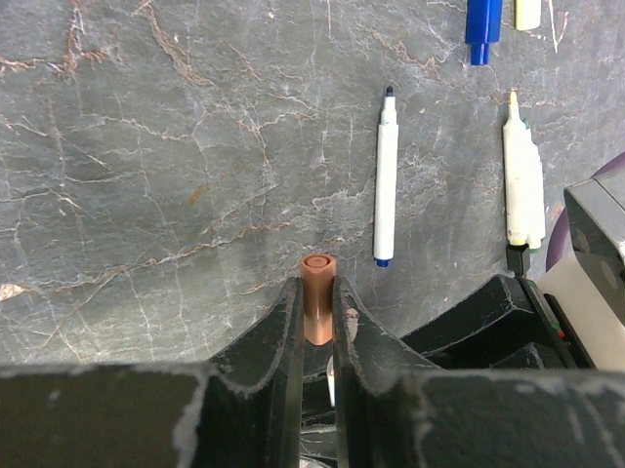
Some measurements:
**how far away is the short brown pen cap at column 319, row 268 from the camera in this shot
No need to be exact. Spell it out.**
fourteen centimetres

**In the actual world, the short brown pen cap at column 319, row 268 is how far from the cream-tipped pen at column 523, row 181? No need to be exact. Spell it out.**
twenty-one centimetres

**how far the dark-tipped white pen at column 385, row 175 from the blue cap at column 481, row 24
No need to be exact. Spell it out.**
nine centimetres

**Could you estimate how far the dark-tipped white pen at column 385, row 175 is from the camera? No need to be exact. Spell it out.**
twenty centimetres

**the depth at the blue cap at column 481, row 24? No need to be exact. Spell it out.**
twenty-one centimetres

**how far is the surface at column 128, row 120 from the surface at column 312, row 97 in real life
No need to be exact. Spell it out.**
seven centimetres

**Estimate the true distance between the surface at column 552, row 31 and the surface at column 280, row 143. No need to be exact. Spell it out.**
twenty-two centimetres

